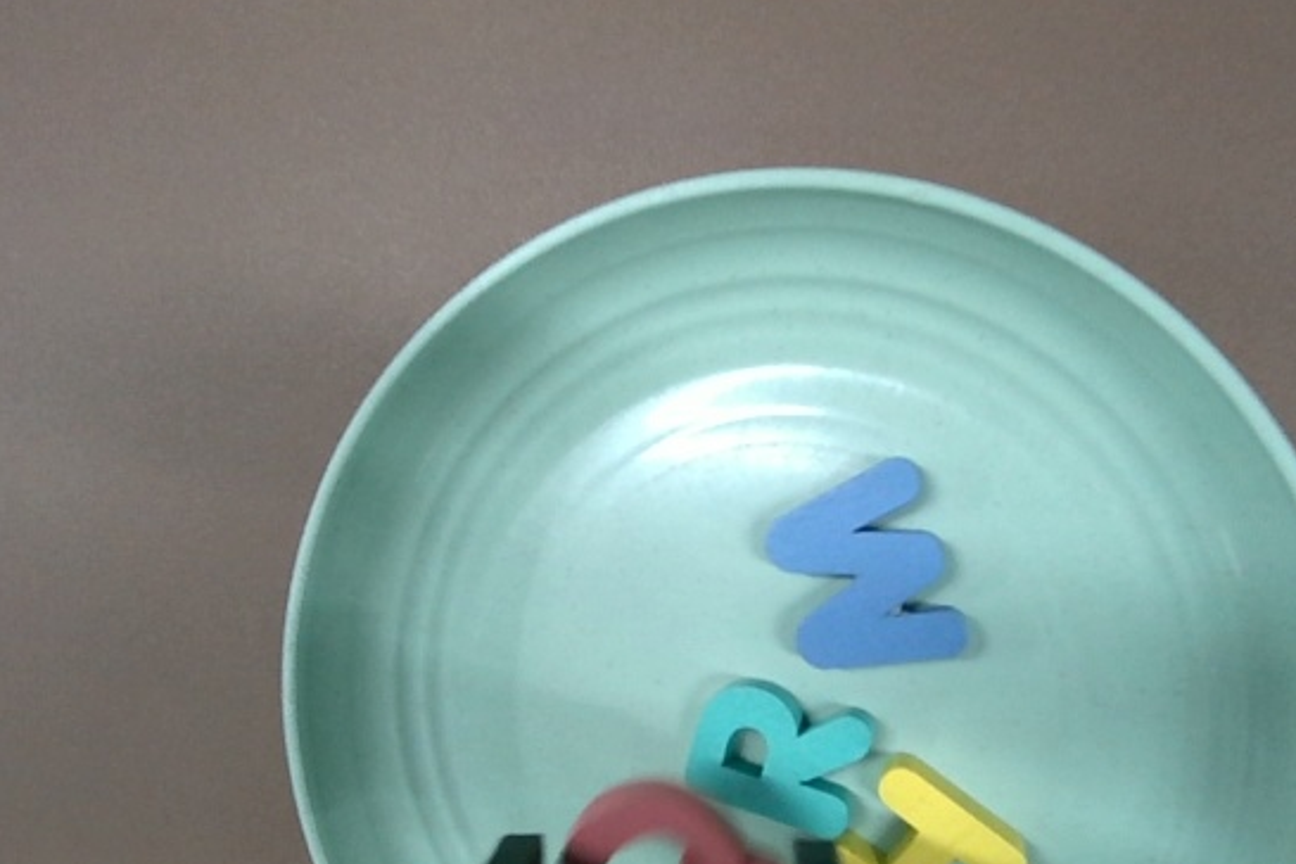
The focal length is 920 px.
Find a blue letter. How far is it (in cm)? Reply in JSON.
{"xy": [867, 568], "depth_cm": 17.5}
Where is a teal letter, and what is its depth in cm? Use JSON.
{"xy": [772, 758], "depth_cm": 18.1}
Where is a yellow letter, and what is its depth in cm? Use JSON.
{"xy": [936, 853], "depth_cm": 17.5}
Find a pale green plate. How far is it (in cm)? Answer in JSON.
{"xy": [433, 464], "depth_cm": 19.0}
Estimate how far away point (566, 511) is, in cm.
19.4
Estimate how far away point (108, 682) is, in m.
0.235
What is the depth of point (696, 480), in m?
0.187
